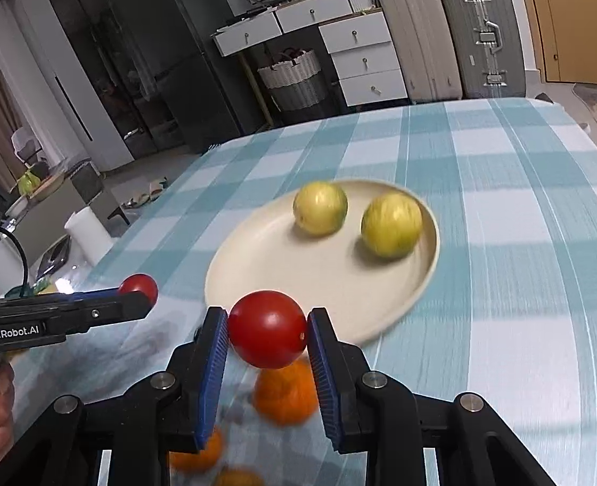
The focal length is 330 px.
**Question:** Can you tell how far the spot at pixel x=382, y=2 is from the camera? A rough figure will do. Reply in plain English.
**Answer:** Its depth is about 146 cm.

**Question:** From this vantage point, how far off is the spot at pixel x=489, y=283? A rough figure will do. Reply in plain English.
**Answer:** Around 23 cm.

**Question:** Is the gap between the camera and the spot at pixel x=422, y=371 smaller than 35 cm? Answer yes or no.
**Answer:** yes

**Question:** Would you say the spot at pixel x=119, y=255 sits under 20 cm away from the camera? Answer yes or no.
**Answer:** no

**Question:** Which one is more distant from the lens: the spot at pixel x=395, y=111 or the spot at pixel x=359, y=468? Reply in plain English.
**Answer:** Farther: the spot at pixel x=395, y=111

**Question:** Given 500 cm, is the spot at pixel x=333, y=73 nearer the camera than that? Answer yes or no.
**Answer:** yes

